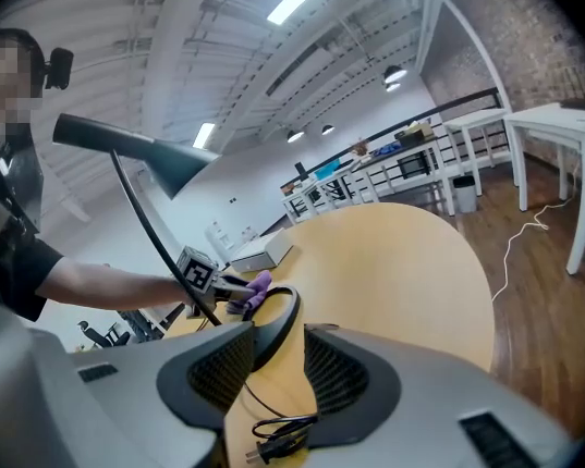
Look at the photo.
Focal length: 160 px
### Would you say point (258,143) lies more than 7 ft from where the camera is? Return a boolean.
True

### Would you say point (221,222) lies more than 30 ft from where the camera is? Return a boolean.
False

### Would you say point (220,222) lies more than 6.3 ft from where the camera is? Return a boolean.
True

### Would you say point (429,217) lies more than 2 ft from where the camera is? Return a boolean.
False

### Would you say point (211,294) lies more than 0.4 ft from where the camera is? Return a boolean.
True

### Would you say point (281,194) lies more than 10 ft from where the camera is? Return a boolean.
True

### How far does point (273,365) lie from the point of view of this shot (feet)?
Its depth is about 0.7 ft.

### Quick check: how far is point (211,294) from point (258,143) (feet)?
The distance is about 18.0 ft.

